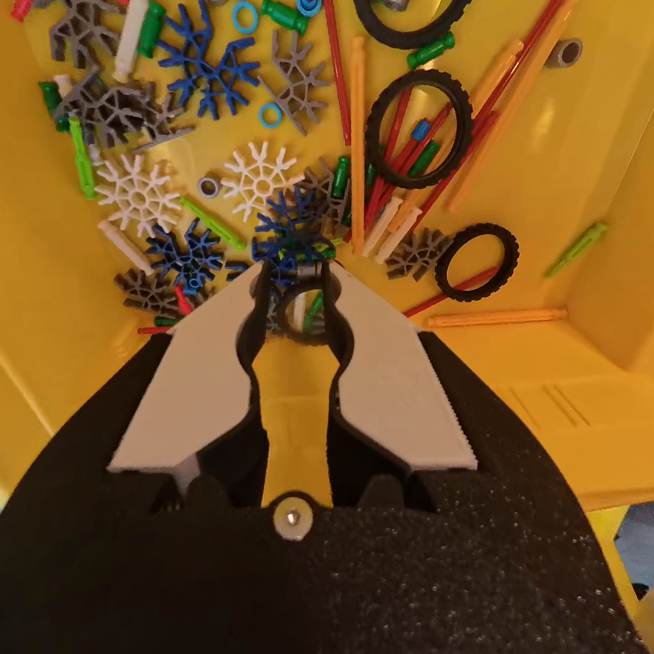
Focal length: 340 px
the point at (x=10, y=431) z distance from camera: 4 in
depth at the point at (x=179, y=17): 4 in
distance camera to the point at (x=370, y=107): 6 in
